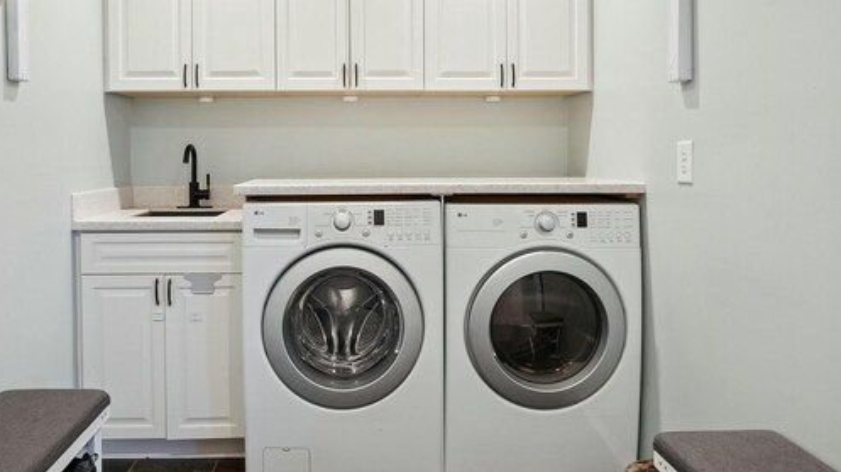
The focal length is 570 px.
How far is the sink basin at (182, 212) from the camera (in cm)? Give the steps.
Edges: (142, 212), (225, 212)
Real span ≈ 37.2 cm
Span in pixels = 225 - 142 = 83 px
Distance = focal length · real span / span in pixels = 570 · 37.2 / 83 = 255.5 cm
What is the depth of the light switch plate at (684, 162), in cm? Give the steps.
Edges: (684, 139), (684, 184)
Real span ≈ 13.6 cm
Span in pixels = 184 - 139 = 45 px
Distance = focal length · real span / span in pixels = 570 · 13.6 / 45 = 172.3 cm
